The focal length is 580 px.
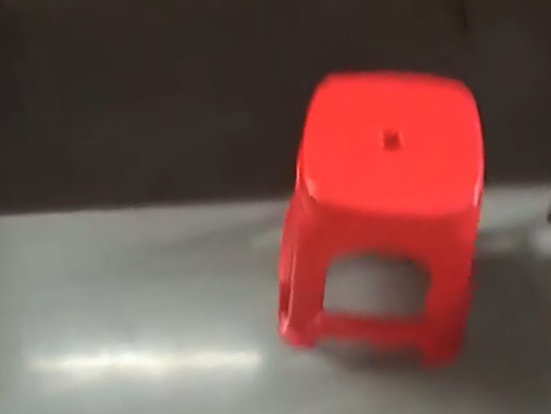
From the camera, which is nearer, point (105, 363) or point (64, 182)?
point (105, 363)

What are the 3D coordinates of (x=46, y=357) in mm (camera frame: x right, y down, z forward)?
(-465, 304, 1186)

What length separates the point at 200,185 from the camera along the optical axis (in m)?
1.780

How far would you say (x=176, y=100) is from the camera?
1611mm

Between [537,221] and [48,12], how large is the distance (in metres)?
1.285

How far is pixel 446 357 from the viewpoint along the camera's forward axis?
42.25 inches

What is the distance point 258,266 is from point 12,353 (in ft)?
1.730

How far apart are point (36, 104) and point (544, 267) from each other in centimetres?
128.3

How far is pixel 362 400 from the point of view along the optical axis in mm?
1084

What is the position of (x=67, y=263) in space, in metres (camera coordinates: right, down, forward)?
(-0.445, 0.122, 1.249)

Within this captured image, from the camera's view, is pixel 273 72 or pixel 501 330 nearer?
pixel 501 330

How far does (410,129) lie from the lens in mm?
880

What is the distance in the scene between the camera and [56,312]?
121.6cm

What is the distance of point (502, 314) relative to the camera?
1.087 meters

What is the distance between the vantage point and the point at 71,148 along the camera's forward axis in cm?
163.0

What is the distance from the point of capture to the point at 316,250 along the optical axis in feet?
3.206

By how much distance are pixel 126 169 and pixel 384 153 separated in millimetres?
1030

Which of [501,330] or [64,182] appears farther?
[64,182]

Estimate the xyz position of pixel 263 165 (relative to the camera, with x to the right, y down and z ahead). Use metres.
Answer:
(-0.037, -0.126, 1.799)

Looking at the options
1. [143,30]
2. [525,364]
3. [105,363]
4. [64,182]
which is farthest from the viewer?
[64,182]

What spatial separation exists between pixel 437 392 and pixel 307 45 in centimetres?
93.6

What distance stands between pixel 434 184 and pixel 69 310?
2.618 feet

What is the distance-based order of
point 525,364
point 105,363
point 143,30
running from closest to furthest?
point 525,364 → point 105,363 → point 143,30
